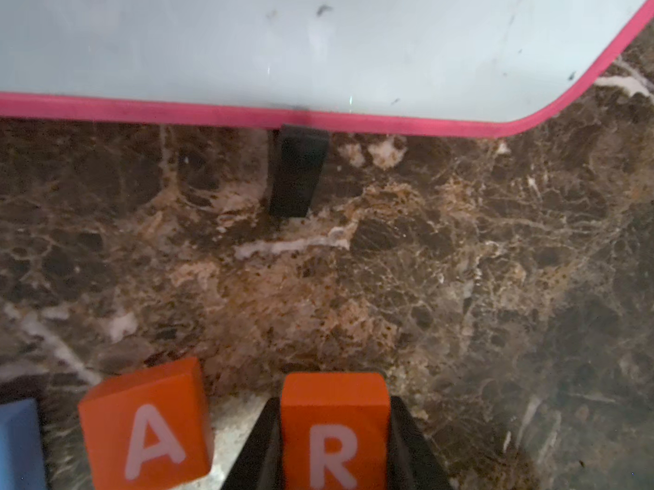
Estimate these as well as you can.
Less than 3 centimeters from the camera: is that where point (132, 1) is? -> No
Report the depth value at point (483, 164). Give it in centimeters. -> 14 centimeters
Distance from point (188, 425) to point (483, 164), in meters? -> 0.15 meters
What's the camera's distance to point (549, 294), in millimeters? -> 147 millimeters
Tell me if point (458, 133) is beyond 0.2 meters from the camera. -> No
